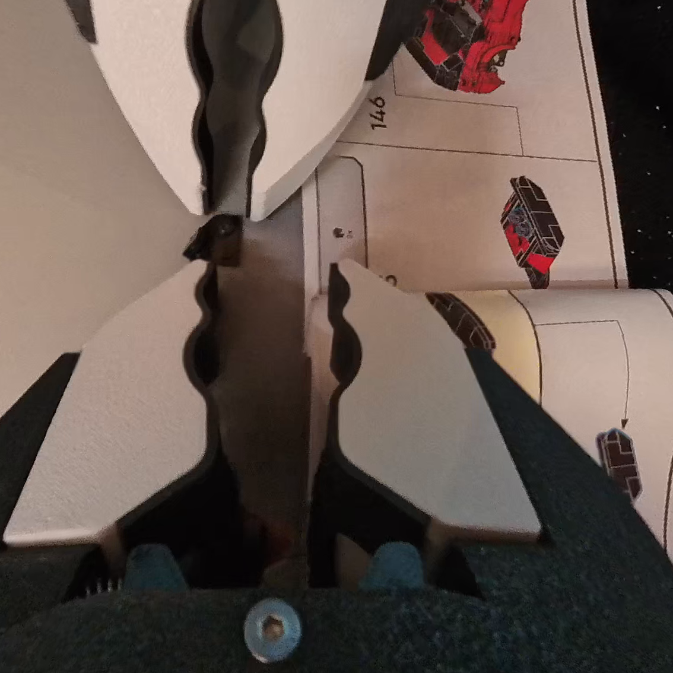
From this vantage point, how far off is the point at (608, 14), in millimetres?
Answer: 204 mm
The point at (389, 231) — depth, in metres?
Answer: 0.165 m
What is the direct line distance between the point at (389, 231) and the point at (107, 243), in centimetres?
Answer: 9.2 cm
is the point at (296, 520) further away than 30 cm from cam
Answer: No
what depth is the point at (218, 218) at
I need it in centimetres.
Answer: 14.6 cm
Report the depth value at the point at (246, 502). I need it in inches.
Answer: 5.8 in
